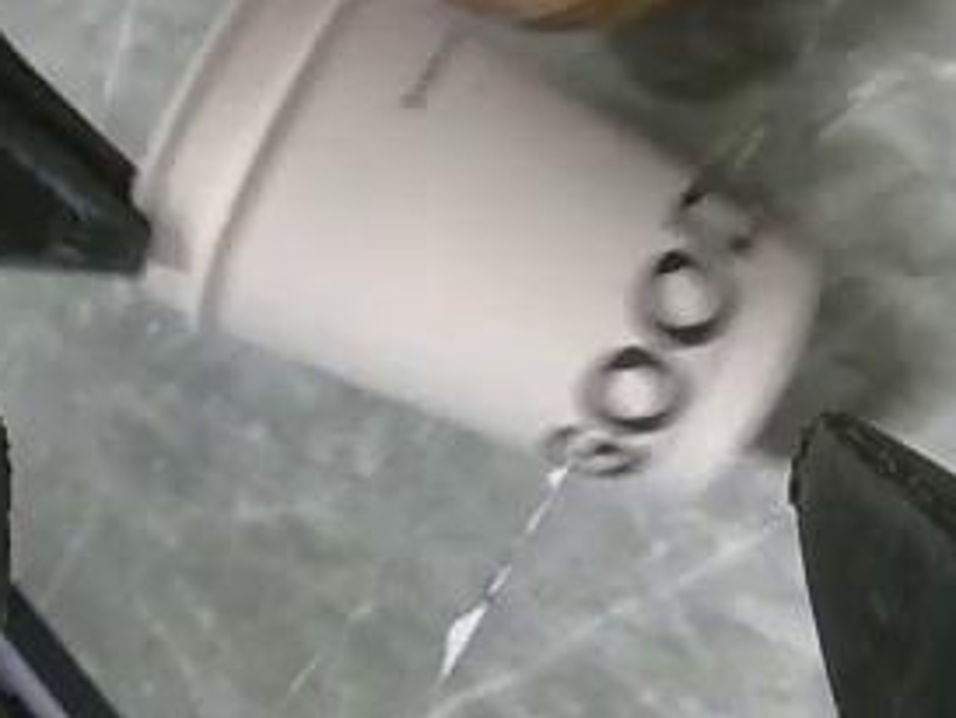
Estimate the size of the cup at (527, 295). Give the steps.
True span ≈ 12.9 cm
Edges: (187, 82), (754, 437)
Span in pixels = √((754 - 187)² + (437 - 82)²) = 669 px
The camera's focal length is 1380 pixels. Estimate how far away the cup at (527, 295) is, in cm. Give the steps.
Distance = focal length · true span / span in pixels = 1380 · 12.9 / 669 = 26.6 cm
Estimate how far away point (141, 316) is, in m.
0.45
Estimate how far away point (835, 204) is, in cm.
31.5
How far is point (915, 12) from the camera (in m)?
0.30
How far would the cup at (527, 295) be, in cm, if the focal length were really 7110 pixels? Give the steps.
Distance = focal length · true span / span in pixels = 7110 · 12.9 / 669 = 137.1 cm
